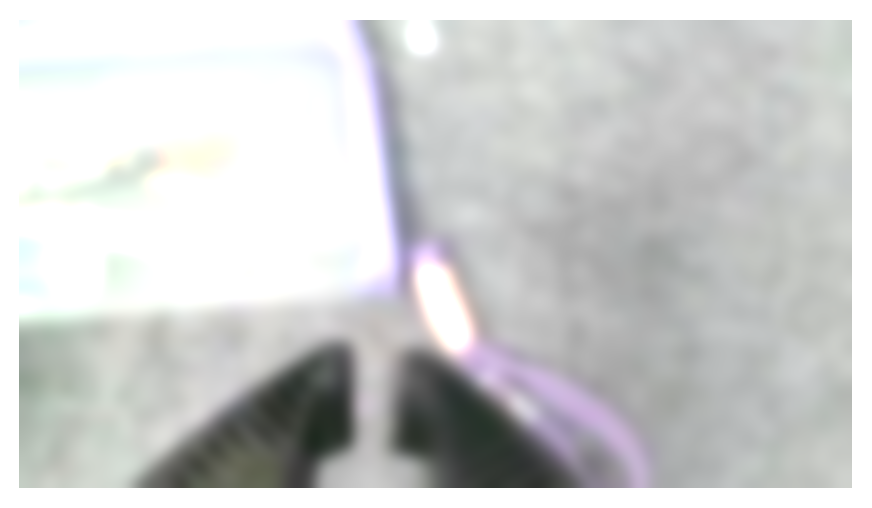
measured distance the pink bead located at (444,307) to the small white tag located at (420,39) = 127 millimeters
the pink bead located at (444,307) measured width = 16 millimeters
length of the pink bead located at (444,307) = 38 millimeters
